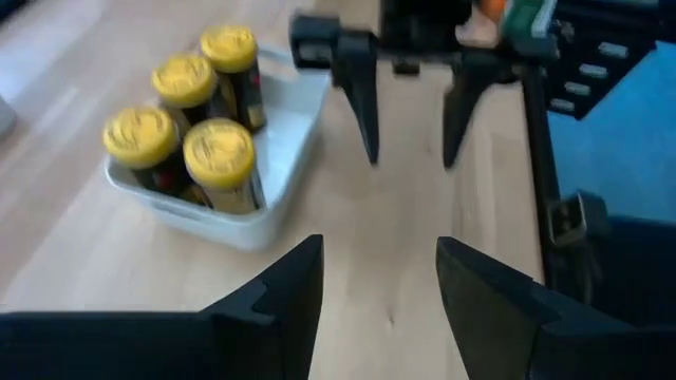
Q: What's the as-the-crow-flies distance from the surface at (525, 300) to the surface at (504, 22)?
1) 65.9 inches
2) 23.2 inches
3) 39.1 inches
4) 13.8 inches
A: 2)
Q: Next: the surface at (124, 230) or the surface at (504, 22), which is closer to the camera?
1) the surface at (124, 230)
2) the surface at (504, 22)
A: 1)
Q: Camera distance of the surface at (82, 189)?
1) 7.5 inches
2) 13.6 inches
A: 2)
